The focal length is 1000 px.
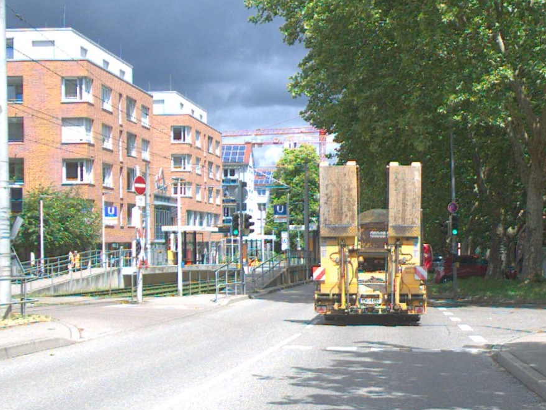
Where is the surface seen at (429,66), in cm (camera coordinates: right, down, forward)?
(529, -444, 3368)

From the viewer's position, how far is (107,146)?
256ft

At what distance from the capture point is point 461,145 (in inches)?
1702

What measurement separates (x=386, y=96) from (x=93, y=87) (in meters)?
44.1

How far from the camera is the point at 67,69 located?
7294 centimetres

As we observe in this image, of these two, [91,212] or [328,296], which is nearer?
[328,296]

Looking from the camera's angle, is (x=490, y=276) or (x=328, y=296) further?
(x=490, y=276)

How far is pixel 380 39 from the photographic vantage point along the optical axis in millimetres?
33643

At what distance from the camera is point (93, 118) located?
73650mm

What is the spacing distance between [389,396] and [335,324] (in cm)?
1223

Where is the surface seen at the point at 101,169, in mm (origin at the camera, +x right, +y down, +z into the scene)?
(-12564, -2446, 75231)

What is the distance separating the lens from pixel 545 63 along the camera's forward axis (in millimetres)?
30426

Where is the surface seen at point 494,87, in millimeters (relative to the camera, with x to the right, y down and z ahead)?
(6651, -3372, 29834)

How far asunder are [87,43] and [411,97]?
47.8 m

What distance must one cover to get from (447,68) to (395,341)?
14.8 meters

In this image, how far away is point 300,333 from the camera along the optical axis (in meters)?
20.6

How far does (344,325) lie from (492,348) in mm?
6016

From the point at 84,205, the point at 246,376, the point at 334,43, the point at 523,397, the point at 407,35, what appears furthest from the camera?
the point at 84,205

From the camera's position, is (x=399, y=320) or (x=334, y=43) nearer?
(x=399, y=320)

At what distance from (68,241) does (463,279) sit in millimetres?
25756

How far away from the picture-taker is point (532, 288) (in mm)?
36726

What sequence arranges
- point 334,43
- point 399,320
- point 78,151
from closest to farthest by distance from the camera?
point 399,320
point 334,43
point 78,151

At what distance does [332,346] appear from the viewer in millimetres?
17620
